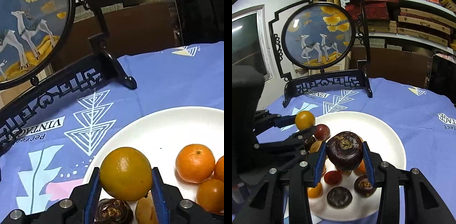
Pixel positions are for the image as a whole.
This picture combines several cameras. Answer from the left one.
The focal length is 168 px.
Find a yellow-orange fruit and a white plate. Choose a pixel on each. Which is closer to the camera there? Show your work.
Yellow-orange fruit: at (126, 173), depth: about 9.7 cm
White plate: at (171, 123), depth: about 24.1 cm
Comparison: 9.7 < 24.1
Answer: yellow-orange fruit
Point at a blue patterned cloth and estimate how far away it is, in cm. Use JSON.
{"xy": [196, 82], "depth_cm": 33.6}
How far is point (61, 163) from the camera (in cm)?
26.4
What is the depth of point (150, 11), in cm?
83.2
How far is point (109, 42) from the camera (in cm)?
95.1
